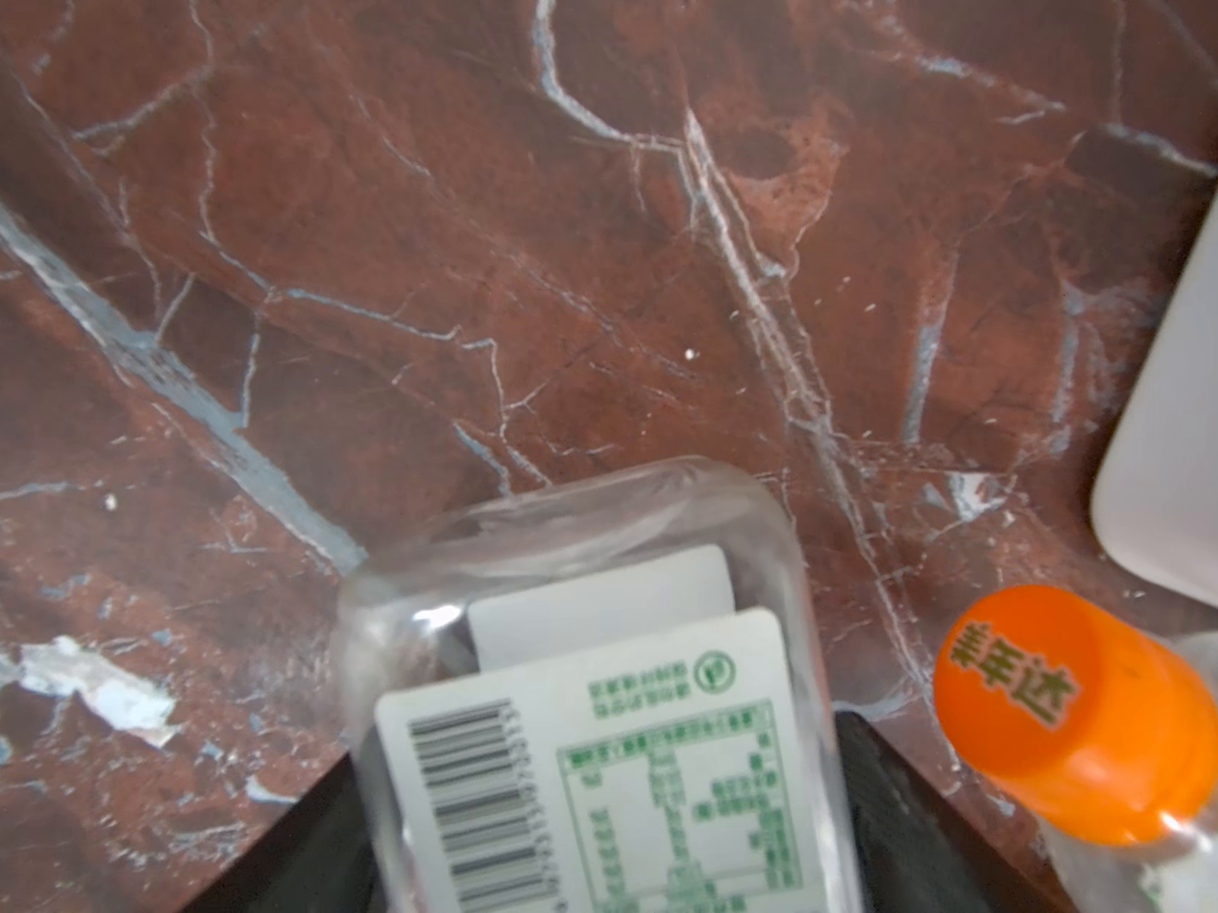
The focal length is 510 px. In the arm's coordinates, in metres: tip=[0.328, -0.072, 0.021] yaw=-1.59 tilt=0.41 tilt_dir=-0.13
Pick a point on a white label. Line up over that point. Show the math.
White label: at (603, 758)
Going straight down, the gripper lands at: (615, 750)
Gap right in the picture ≈ -0.002 m
Gap up in the picture ≈ 0.017 m
Picture right, in the arm's axes = (cos(yaw), sin(yaw)) = (cos(-1.59), sin(-1.59)) = (-0.019, -1.000)
Picture up, in the arm's axes = (-sin(yaw), cos(yaw)) = (1.000, -0.019)
Move = gap right * picture right + gap up * picture up = -0.002 * (-0.019, -1.000) + 0.017 * (1.000, -0.019) = (0.017, 0.002) m
Target = tip + move = (0.328, -0.072) + (0.017, 0.002) = (0.345, -0.070) m
Distance to move = sqrt(0.017^2 + 0.002^2) = 0.017 m
Lined up already (within 0.02 m)? 0.017 < 0.02, so yes
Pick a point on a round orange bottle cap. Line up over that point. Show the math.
Round orange bottle cap: at (1061, 710)
Going straight down, the gripper lands at: (615, 750)
Gap right in the picture ≈ 0.062 m
Gap up in the picture ≈ 0.019 m
Picture right, in the arm's axes = (cos(yaw), sin(yaw)) = (cos(-1.59), sin(-1.59)) = (-0.019, -1.000)
Picture up, in the arm's axes = (-sin(yaw), cos(yaw)) = (1.000, -0.019)
Move = gap right * picture right + gap up * picture up = 0.062 * (-0.019, -1.000) + 0.019 * (1.000, -0.019) = (0.018, -0.062) m
Target = tip + move = (0.328, -0.072) + (0.018, -0.062) = (0.346, -0.134) m
Distance to move = sqrt(0.018^2 + (-0.062)^2) = 0.065 m
Lined up already (within 0.02 m)? 0.065 >= 0.02, so no
